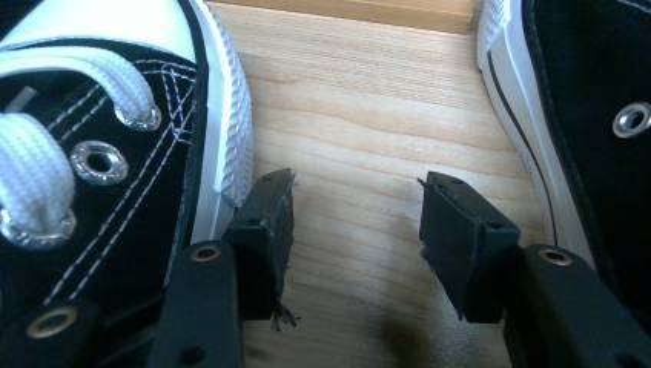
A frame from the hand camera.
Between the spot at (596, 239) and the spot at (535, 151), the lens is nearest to the spot at (596, 239).
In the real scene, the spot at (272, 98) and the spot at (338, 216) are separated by 6 cm, point to point.
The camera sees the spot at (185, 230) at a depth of 7 cm.
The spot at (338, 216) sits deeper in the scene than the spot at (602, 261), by 4 cm.
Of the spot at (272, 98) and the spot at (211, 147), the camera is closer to the spot at (211, 147).
